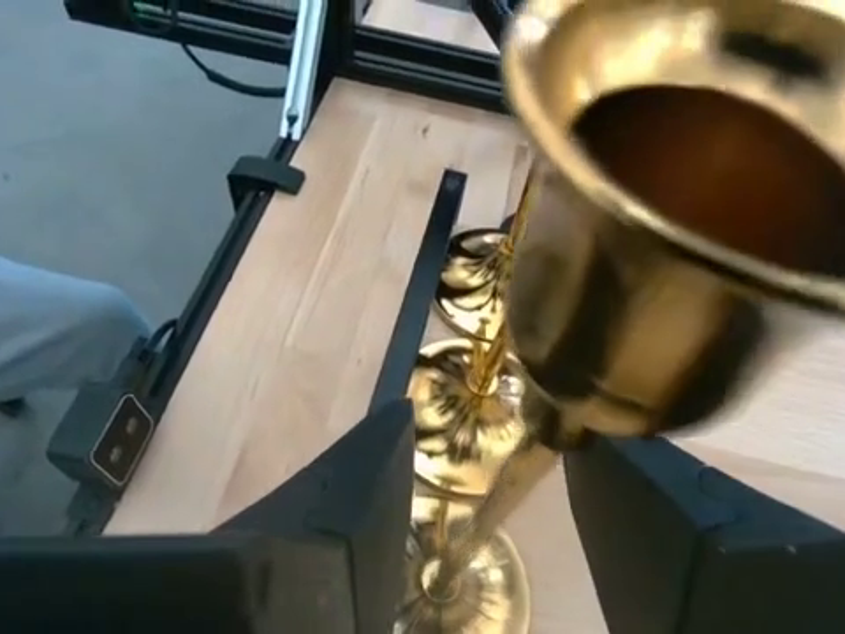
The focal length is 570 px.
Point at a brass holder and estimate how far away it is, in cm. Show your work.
Position in the image: (465, 361)
Edges: (460, 341), (474, 495)
Span in the image = sqrt((474 - 460)^2 + (495 - 341)^2) = 155 px
Physical span ≈ 6.3 cm
Distance = focal length * physical span / span in the image = 570 * 6.3 / 155 = 23.2 cm
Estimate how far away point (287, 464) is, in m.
0.360
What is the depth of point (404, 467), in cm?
8.5
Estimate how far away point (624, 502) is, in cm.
7.9
